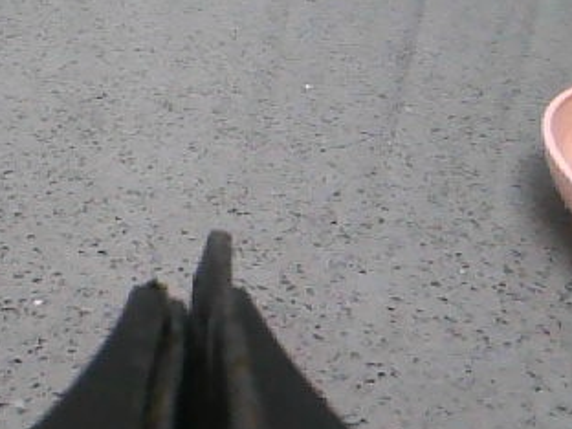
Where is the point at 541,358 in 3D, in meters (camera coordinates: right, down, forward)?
(0.068, 0.038, 0.254)

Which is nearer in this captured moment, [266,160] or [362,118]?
[266,160]

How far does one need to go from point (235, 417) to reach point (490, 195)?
259mm

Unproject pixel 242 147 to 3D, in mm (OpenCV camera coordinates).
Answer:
(-16, -25, 339)

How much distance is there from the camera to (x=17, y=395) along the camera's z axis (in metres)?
0.211

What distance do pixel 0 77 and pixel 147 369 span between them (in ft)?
0.970

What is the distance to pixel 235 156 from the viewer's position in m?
0.330

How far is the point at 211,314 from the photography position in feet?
0.370

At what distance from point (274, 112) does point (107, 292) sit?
0.145m

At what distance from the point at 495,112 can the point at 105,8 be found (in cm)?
20.2

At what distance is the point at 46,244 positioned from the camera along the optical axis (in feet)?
0.867

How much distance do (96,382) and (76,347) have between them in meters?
0.141

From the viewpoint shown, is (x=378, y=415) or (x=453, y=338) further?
(x=453, y=338)

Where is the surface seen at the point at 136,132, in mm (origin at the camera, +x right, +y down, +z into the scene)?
(-57, -31, 336)

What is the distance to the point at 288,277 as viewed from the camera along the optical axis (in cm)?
26.9

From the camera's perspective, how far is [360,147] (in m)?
0.353

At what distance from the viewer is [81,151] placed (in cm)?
31.7

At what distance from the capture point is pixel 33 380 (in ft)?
0.707

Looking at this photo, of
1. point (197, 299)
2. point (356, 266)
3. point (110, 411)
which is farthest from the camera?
point (356, 266)

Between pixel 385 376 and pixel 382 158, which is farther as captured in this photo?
pixel 382 158

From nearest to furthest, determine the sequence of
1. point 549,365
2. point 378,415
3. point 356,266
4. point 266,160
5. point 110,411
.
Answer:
1. point 110,411
2. point 378,415
3. point 549,365
4. point 356,266
5. point 266,160

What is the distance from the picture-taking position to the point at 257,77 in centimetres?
40.0

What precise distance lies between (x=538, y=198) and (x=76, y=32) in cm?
22.3
